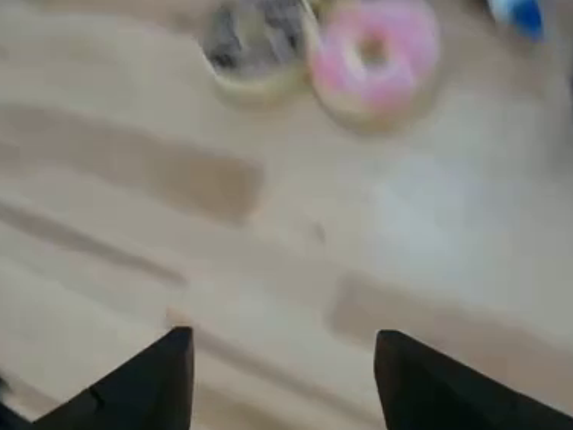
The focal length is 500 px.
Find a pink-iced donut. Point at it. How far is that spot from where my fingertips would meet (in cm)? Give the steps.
Where the fingertips would meet: at (288, 349), depth ≈ 10.9 cm
Pink-iced donut: at (372, 58), depth ≈ 31.9 cm
Ahead = object depth - fingertip depth = 31.9 - 10.9 = 21.0 cm
Right of the fingertips ≈ 7.5 cm
Down from the fingertips ≈ -15.2 cm
Straight-line distance = √(ahead² + right² + down²) = √(21.0² + 7.5² + (-15.2)²) = 27.0 cm
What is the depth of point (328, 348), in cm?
30.7
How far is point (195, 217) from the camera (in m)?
0.36
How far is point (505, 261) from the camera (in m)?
0.28
